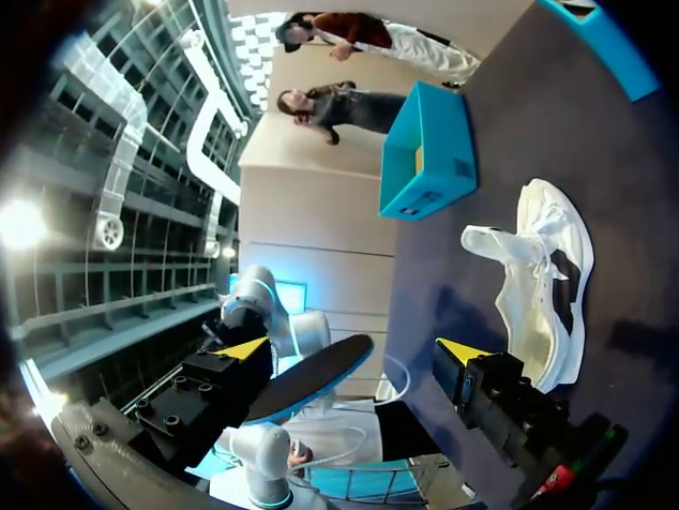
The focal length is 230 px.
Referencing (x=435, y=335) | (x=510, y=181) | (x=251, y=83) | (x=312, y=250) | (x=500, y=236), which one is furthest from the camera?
(x=251, y=83)

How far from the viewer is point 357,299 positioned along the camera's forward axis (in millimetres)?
1995

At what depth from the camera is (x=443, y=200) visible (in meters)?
0.53

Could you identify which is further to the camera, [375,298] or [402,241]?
[375,298]

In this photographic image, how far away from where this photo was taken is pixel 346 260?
202.1 cm

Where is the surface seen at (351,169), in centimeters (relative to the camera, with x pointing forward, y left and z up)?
(170.8, -9.2, 67.8)

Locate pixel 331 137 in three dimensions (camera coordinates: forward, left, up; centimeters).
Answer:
(167.5, 7.7, 96.1)

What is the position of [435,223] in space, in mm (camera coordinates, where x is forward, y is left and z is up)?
(623, -283, 95)

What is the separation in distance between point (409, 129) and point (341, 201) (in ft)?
3.91

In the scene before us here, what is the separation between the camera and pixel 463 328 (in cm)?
42.7

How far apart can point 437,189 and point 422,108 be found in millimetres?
201

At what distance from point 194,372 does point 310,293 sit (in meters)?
1.92

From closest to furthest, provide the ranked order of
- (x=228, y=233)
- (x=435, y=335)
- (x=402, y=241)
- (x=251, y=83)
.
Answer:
1. (x=435, y=335)
2. (x=402, y=241)
3. (x=251, y=83)
4. (x=228, y=233)

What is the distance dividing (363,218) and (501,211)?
158.0cm

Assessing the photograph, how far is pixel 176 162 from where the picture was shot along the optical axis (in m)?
3.96

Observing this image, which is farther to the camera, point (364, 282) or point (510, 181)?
point (364, 282)

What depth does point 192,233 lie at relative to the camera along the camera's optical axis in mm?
5304

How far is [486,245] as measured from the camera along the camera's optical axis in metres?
0.21

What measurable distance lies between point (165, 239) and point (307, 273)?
4557 mm

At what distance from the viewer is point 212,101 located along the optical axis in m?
3.61

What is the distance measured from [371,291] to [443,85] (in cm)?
228.7

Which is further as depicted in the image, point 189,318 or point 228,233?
point 228,233

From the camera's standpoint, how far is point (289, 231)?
192.5 cm
